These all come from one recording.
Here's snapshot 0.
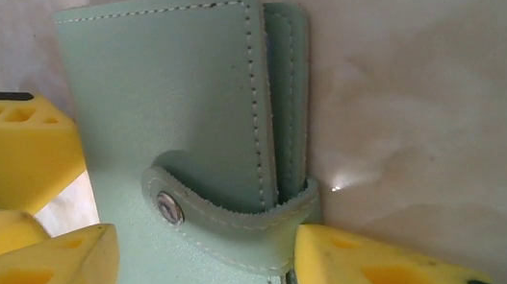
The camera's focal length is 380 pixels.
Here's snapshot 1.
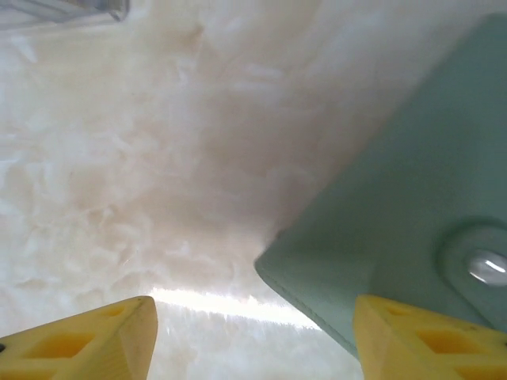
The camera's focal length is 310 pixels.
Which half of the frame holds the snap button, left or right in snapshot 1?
Right
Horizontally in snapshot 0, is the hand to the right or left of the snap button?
Right
